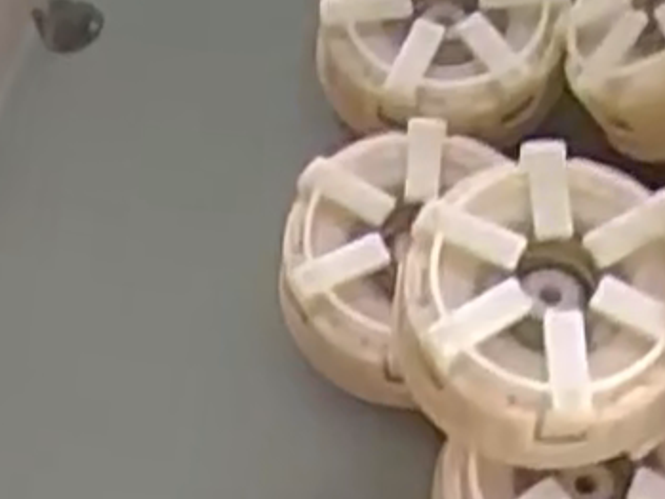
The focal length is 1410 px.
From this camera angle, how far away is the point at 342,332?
1.022ft

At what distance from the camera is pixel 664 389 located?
0.28 metres

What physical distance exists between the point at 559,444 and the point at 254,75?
0.787 feet

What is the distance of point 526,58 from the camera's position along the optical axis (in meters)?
0.33

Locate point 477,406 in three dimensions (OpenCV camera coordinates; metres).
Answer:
(0.029, 0.031, 0.279)

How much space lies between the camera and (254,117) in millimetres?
507

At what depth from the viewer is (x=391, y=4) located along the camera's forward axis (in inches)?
13.37

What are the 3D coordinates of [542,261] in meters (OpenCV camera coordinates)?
(0.044, 0.003, 0.291)

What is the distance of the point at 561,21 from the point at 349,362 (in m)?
0.10

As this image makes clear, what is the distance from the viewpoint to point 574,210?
0.30 m

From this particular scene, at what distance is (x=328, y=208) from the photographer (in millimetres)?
322

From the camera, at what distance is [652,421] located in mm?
284

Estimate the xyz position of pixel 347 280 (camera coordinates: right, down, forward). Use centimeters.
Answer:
(0.4, 0.7, 31.2)

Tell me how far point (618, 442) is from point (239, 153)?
0.855 ft

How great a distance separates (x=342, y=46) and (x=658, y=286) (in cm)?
10.2

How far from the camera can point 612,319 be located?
0.923 feet
